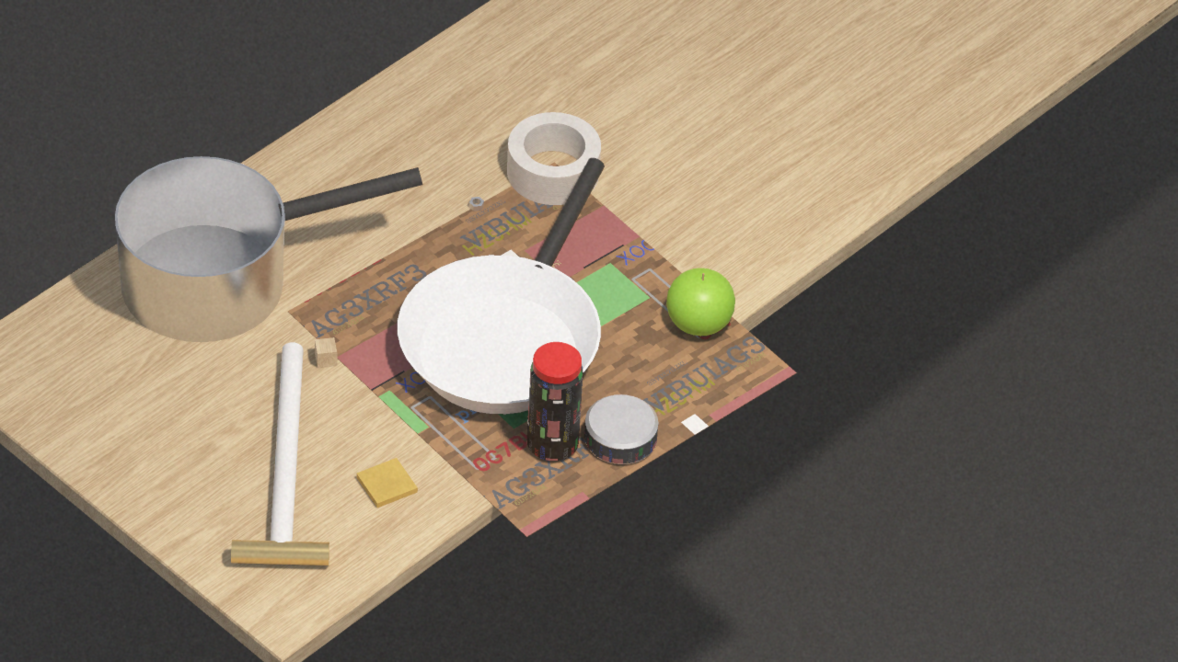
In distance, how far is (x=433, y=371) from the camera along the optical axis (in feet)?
16.883

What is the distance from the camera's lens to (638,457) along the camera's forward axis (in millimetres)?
5057

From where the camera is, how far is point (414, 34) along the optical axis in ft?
21.770

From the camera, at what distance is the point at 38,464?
198.34 inches

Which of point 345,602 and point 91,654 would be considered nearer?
point 345,602

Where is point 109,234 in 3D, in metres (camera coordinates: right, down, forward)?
(-0.695, -0.139, 6.318)

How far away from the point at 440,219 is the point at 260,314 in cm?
27.8

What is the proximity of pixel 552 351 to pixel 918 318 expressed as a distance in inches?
54.83

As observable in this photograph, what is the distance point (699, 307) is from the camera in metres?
5.156

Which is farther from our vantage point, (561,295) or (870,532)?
(870,532)

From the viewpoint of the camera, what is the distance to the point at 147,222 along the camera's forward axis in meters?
5.252

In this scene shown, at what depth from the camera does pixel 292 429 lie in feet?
16.563

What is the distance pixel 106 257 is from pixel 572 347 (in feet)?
2.082

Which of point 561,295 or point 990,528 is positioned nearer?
point 561,295

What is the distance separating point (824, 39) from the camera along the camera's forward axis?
5576 mm

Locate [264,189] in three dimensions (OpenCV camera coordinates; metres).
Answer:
(-0.387, -0.169, 5.209)

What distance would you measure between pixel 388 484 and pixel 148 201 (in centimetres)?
49.4
